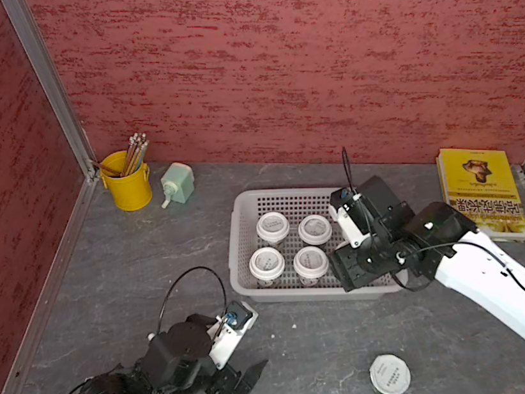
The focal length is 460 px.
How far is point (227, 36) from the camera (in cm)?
97.3
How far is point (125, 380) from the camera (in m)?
0.57
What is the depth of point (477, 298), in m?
0.52
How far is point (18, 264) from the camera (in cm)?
95.4
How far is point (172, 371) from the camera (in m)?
0.55
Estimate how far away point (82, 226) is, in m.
1.15
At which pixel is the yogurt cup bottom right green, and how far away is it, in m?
(389, 374), 0.823 m
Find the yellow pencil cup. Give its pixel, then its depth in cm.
(131, 190), 110.1 cm
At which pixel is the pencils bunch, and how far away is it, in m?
(136, 147), 1.042 m
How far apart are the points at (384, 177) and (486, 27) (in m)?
0.42
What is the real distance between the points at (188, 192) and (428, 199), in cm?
60.1
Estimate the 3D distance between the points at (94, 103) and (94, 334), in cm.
54.7
